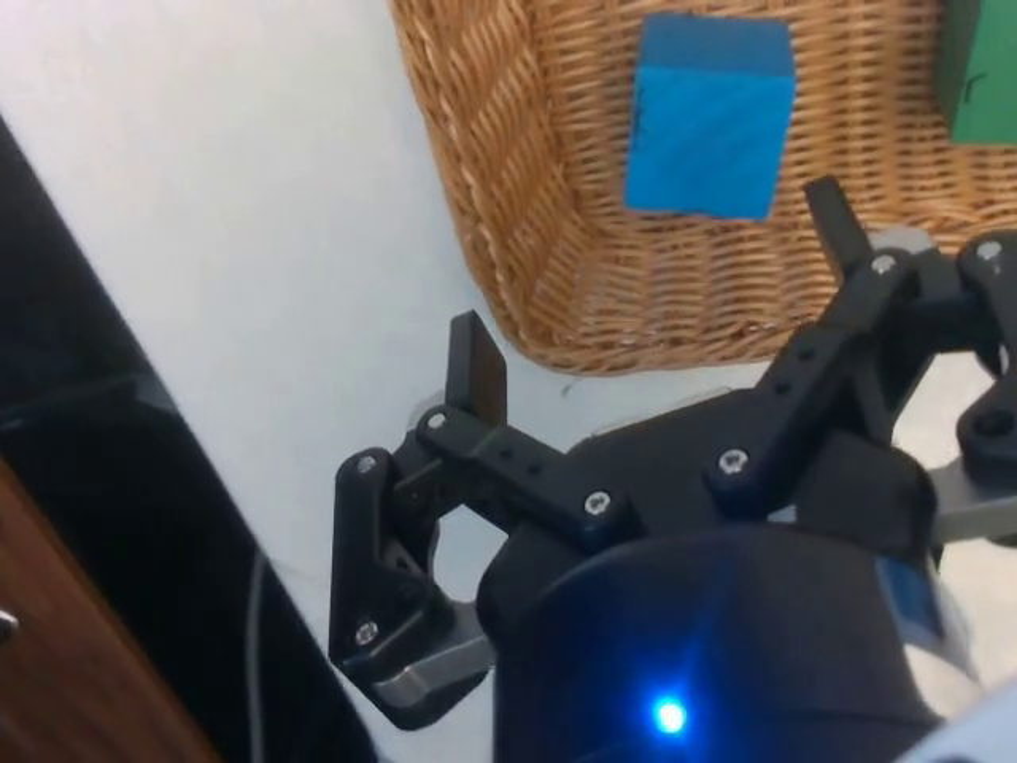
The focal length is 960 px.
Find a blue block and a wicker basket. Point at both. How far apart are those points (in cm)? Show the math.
Blue block: at (712, 113), depth ≈ 30.4 cm
Wicker basket: at (525, 237), depth ≈ 37.8 cm
Offset in the image plane ≈ 6.3 cm
Depth offset = 37.8 − 30.4 = 7.4 cm
Distance = √(offset in the image plane² + depth offset²) = √(6.3² + 7.4²) = 9.7 cm
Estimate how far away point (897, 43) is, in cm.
33.5
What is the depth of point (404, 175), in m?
0.420
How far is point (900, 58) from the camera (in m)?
0.337
